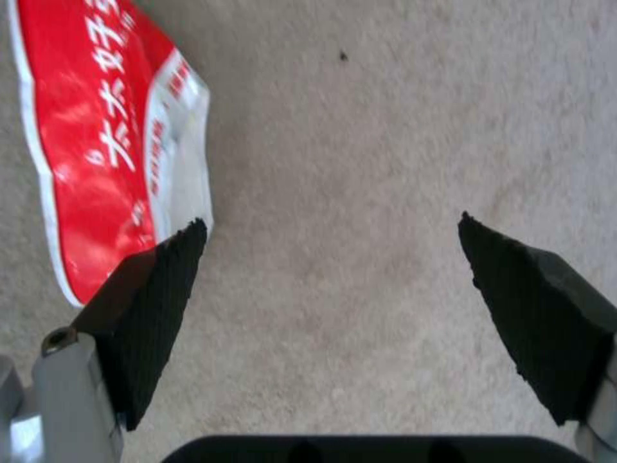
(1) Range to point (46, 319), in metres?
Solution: 0.240
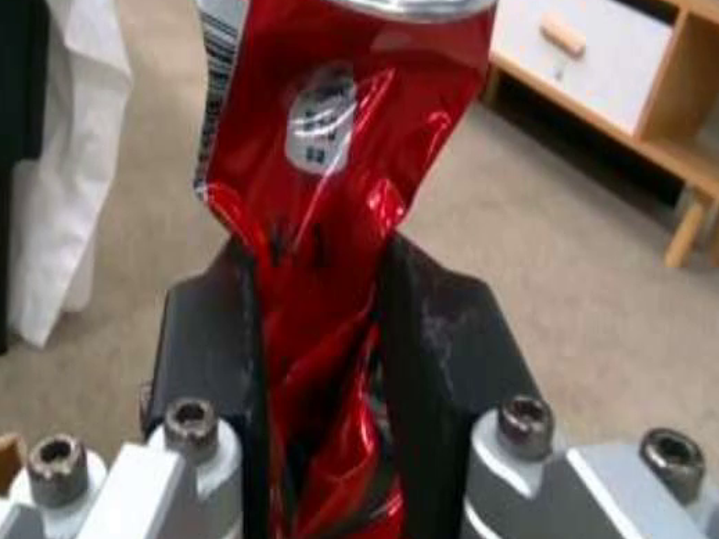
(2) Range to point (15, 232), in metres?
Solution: 0.700
